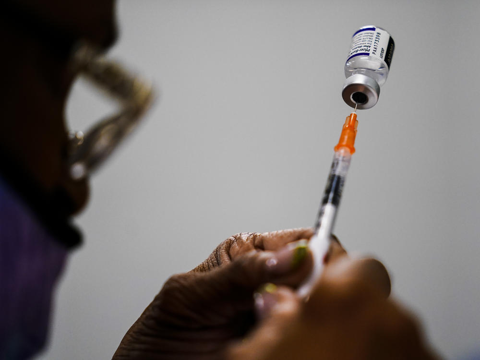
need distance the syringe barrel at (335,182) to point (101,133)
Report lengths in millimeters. Roughly 78 mm
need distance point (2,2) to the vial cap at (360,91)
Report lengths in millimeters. Roughly 128 mm
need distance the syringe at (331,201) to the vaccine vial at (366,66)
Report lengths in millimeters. Roughly 62 mm
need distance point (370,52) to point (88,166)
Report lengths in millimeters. Roughly 114 mm
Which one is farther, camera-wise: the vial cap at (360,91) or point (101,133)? The vial cap at (360,91)
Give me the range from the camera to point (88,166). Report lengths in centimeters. Roughly 15.6 cm
